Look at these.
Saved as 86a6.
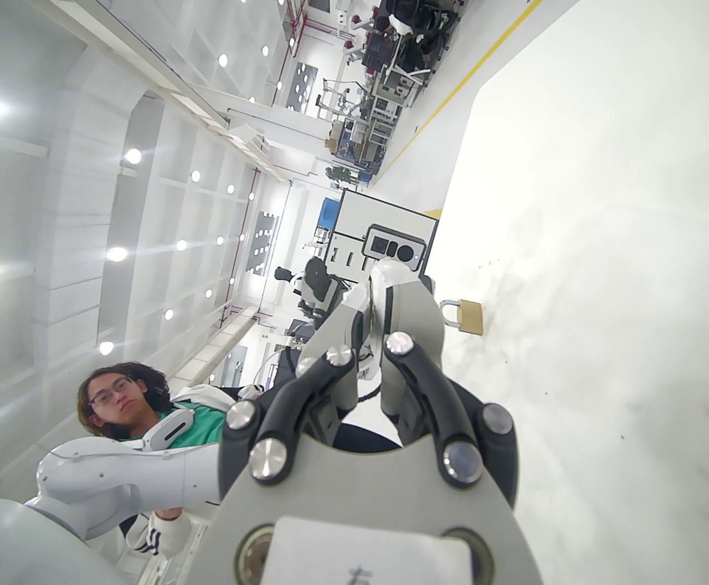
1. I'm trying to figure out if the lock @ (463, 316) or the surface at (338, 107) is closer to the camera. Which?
the lock @ (463, 316)
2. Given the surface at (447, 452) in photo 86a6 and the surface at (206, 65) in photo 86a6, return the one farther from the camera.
the surface at (206, 65) in photo 86a6
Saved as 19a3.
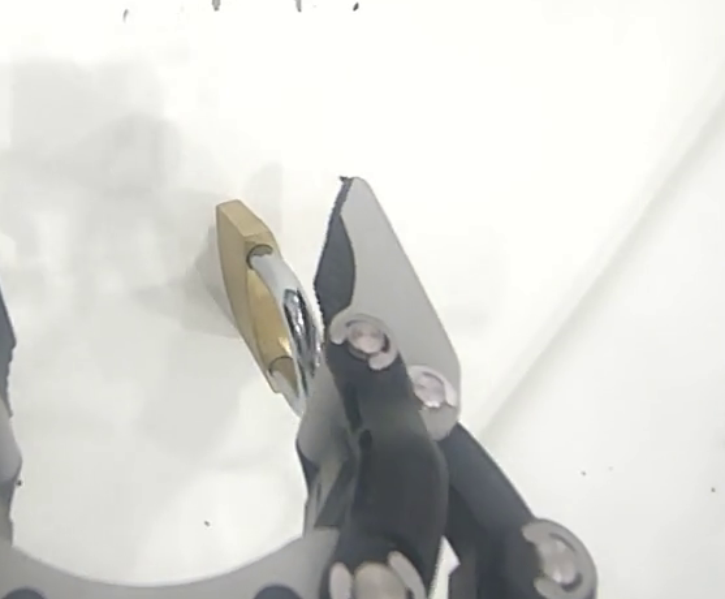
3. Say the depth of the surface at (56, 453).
0.19 m
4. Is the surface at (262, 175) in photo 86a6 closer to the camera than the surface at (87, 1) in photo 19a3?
nope
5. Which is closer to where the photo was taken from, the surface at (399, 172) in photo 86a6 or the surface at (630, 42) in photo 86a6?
the surface at (630, 42) in photo 86a6
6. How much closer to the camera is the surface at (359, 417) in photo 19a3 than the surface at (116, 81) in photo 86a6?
2.52 m
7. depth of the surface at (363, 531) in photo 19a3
0.07 m
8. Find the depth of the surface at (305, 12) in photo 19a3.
0.17 m
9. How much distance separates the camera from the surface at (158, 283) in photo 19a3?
0.18 m
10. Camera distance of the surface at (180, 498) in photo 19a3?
0.21 m
